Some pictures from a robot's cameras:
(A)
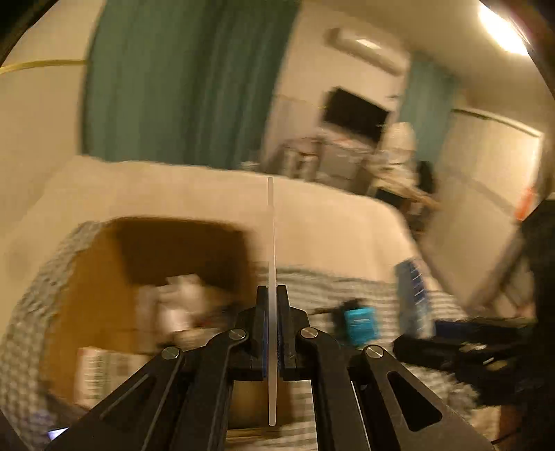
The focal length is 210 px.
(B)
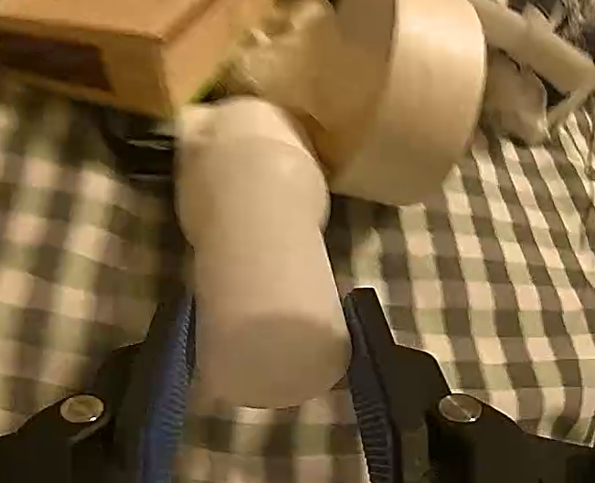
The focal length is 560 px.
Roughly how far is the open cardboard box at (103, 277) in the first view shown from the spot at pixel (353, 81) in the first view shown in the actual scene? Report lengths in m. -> Looks like 2.51 metres.
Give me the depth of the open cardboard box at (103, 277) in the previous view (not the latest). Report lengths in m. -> It's 0.23 metres away.
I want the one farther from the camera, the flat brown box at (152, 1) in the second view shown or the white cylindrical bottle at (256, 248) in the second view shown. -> The flat brown box lies farther out.
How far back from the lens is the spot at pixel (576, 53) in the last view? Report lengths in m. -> The depth is 0.23 metres.
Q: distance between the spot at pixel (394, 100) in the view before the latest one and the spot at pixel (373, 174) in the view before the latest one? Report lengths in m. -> That's roughly 1.04 metres.
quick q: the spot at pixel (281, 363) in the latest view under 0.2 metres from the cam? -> Yes.
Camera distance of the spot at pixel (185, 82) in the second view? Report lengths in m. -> 0.16 metres, roughly.
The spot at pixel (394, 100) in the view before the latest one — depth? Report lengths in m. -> The spot at pixel (394, 100) in the view before the latest one sits about 1.75 metres away.
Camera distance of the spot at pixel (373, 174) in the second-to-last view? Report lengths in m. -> About 1.79 metres from the camera.
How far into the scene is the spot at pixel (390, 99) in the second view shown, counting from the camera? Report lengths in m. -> Roughly 0.15 metres from the viewpoint.
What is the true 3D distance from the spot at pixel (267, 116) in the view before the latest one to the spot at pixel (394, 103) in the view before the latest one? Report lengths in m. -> Roughly 1.47 metres.
